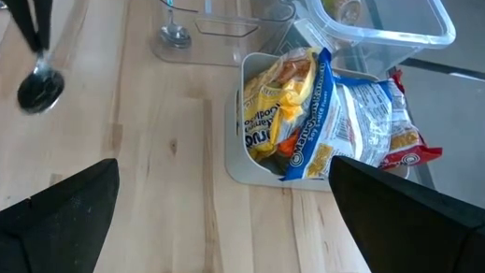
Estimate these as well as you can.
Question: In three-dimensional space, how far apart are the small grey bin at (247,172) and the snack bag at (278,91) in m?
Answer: 0.092

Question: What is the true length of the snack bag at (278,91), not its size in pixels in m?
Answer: 0.117

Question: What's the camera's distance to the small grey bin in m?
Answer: 0.329

